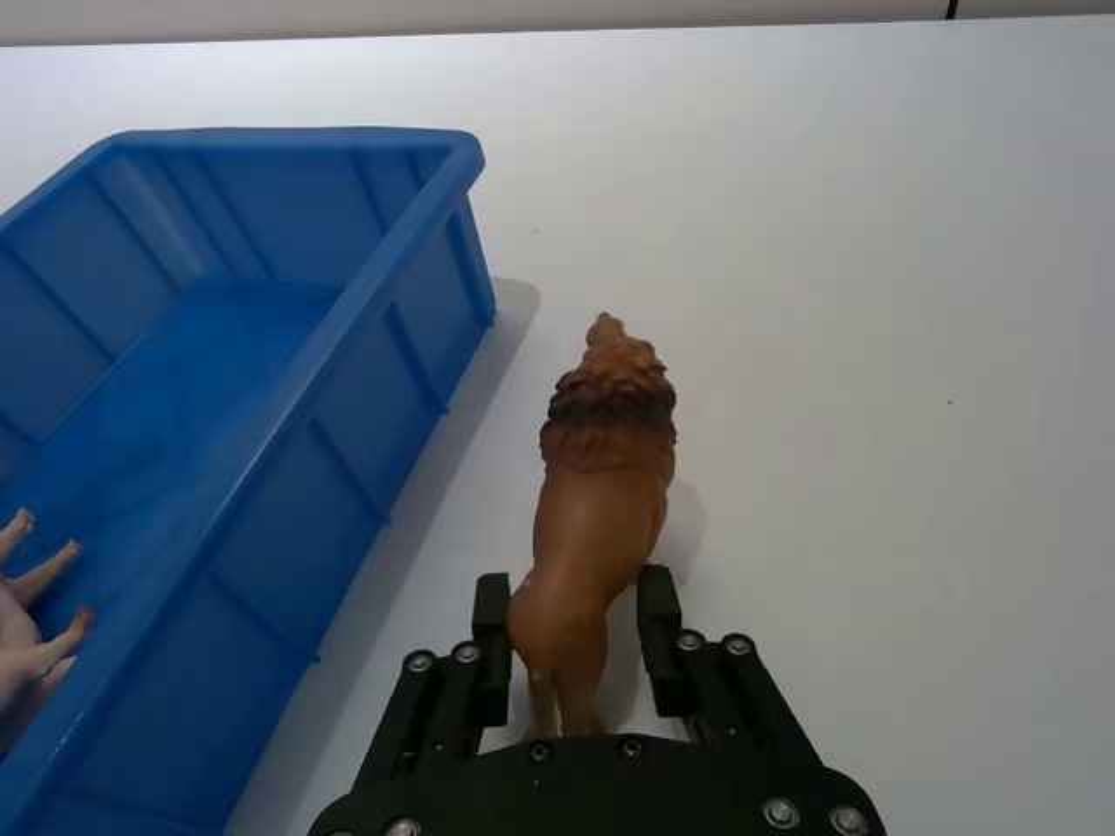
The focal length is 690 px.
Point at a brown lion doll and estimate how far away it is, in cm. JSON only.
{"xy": [601, 488], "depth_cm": 16.3}
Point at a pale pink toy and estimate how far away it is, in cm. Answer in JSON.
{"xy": [28, 591], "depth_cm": 21.8}
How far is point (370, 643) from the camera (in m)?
0.200
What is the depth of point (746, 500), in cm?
21.1
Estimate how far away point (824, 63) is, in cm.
37.1
